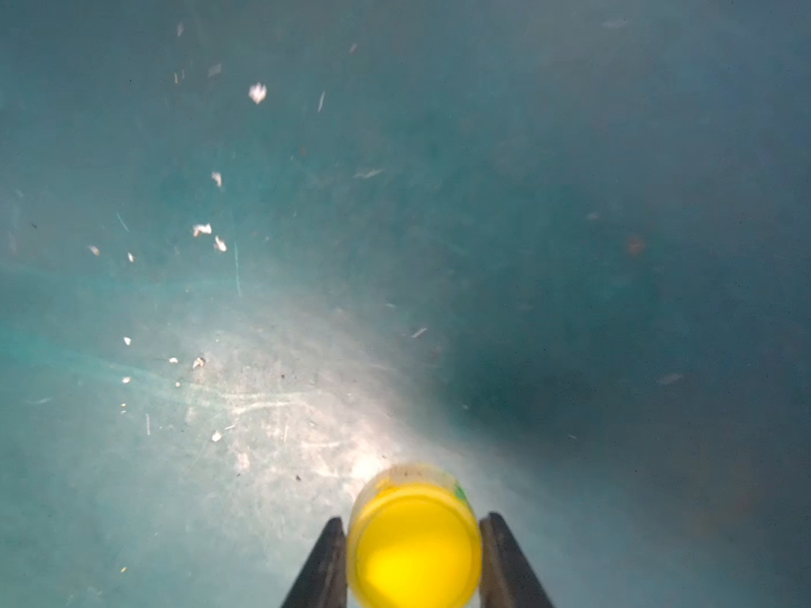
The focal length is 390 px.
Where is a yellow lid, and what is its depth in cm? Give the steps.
Position in the image: (415, 540)
Endpoints: (347, 547), (481, 547)
Apparent size = 481 - 347 = 134 px
Real size ≈ 3.0 cm
Distance from the camera = focal length * real size / apparent size = 390 * 3.0 / 134 = 8.7 cm
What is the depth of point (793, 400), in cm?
15.3
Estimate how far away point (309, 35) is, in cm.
16.7
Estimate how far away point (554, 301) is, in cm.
16.0
